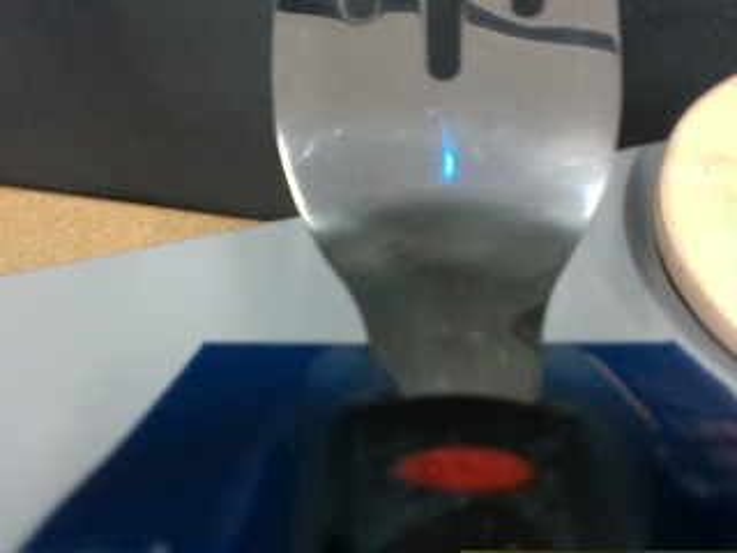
is point <176, 254> nearer to camera compared to point <100, 148>
Answer:
yes
Point <662, 49> nearer to the lens than point <696, 146>?
Answer:
no
How far is point <715, 229> from me, looking through this camera?
Answer:
0.167 metres
What's the depth to point <77, 478>?
Answer:
0.162 metres
What's the depth to point <19, 438>?
Answer:
0.167 metres
